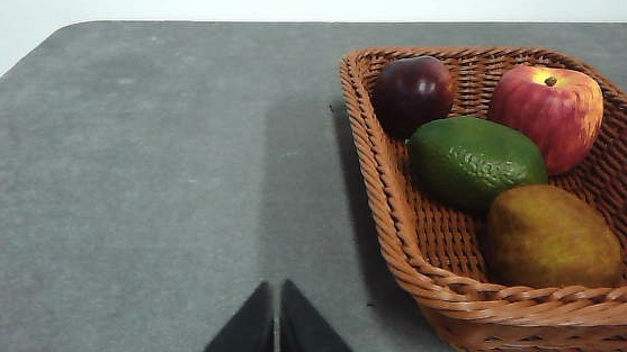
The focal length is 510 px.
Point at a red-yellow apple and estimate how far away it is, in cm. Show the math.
Pixel: (547, 113)
Edges: (509, 69), (591, 145)
Size in the image = sqrt((591 - 509)**2 + (145 - 69)**2) = 112 px
Actual size ~ 7.2 cm
Depth = focal length * actual size / size in the image = 510 * 7.2 / 112 = 32.8 cm
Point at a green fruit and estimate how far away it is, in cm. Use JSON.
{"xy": [474, 160], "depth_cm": 30.0}
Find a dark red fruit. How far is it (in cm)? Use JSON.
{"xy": [414, 95], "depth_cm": 37.4}
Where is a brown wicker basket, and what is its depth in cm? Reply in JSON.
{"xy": [404, 229], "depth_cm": 22.9}
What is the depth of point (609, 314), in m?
0.198
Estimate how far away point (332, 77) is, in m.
0.544
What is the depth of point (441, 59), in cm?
42.6
